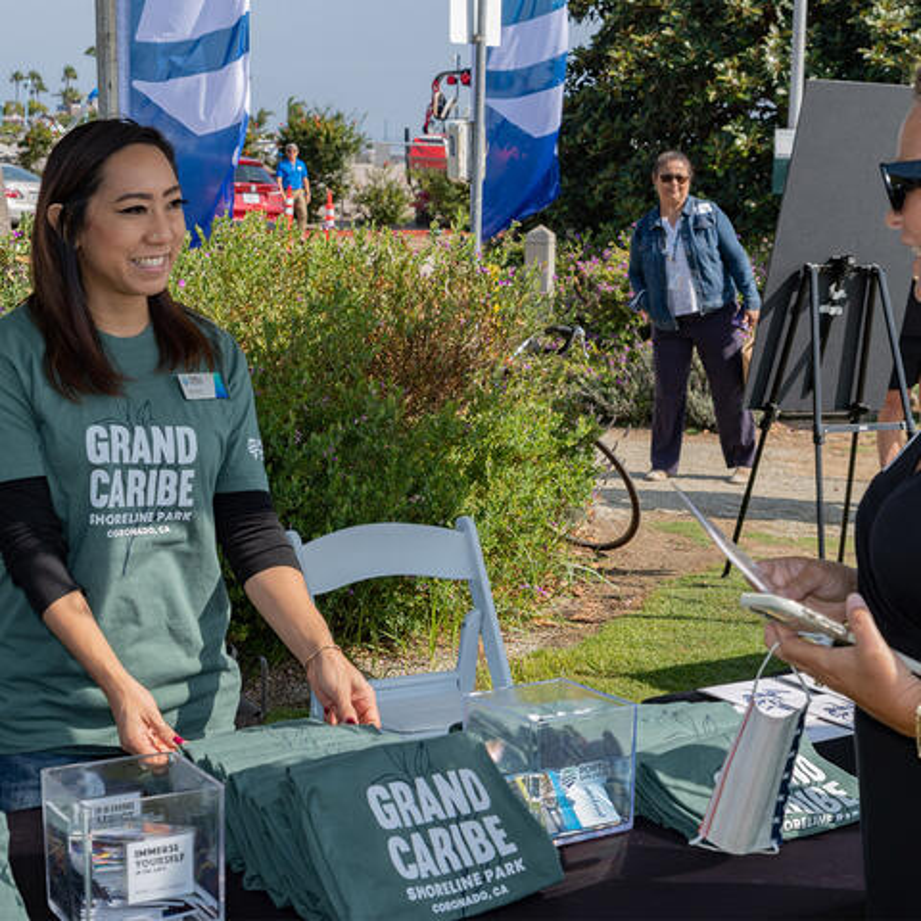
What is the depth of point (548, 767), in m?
1.70
